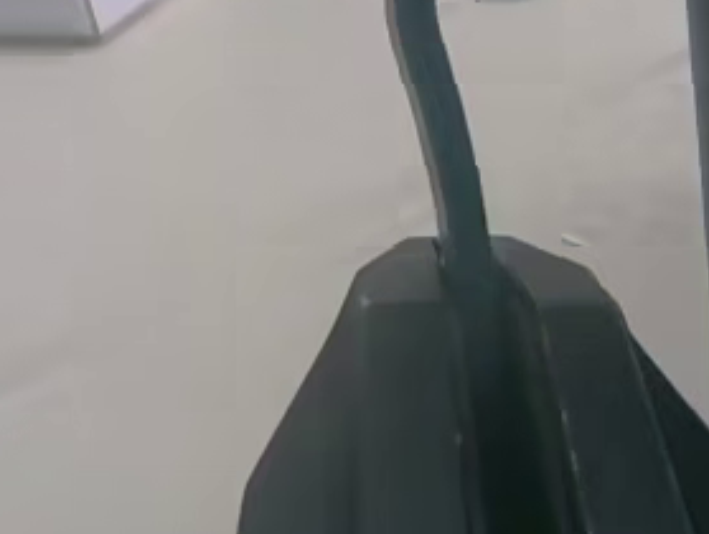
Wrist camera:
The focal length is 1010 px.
> camera to the spot at (695, 466) distance pls
Use mm. Leave out the unit.
67
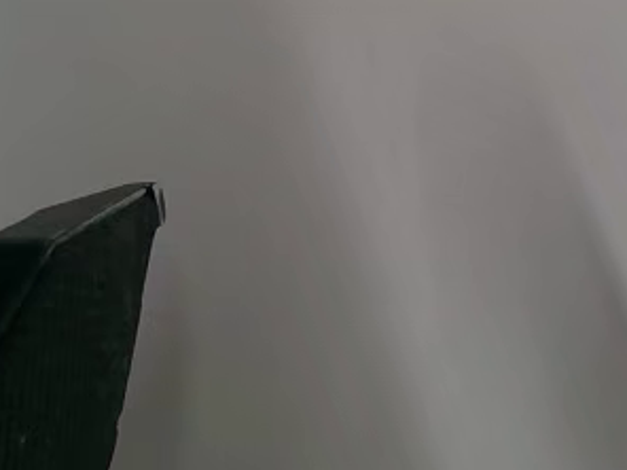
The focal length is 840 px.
> camera to the spot at (106, 460) distance pls
Use mm. Leave out the unit.
88
